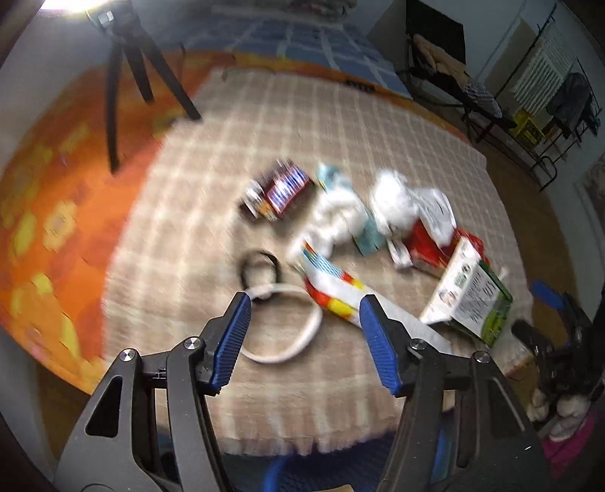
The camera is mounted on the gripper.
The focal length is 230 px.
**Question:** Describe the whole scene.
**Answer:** A table with an orange floral covering and a checked beige cloth holds a cluster of small items, including candy wrappers, crumpled white material, a white ring, a dark ring, a colorful tube-like packet and a white and green box. Two black gripper fingers with blue pads reach in from the bottom, and a black tripod stands at the upper left. A bed with a blue plaid cover, a dark chair and a rack with clothes are in the background.

**Question:** the depth at the dark candy wrapper near column 281, row 190? Measure in cm.
**Answer:** About 22 centimetres.

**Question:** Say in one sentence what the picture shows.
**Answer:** The picture shows an open gripper above a cloth-covered table scattered with wrappers, rings, a box and other small items in a room.

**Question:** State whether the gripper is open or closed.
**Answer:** The gripper is open, with a wide gap between its two blue-padded fingers.

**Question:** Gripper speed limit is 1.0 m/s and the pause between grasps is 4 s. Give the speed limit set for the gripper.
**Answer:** 1.0 m/s

**Question:** Is the spot at pixel column 326, row 200 out past 28 centimetres from the camera?
**Answer:** No.

